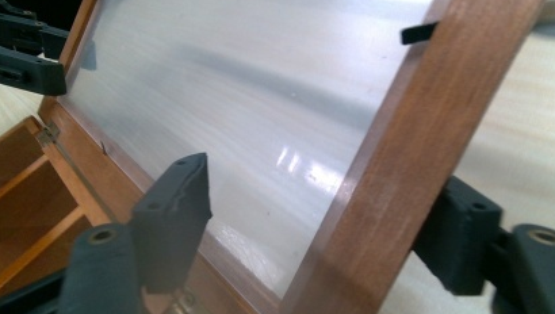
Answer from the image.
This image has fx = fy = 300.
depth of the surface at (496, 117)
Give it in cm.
approximately 17.2 centimeters
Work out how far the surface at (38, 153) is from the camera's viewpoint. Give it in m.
approximately 0.221 meters
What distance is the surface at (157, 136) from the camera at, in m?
approximately 0.245 meters
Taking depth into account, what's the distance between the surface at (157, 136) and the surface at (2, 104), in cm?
approximately 28.8 centimeters
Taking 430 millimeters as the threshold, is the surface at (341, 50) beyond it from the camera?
no
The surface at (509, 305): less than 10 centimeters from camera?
yes
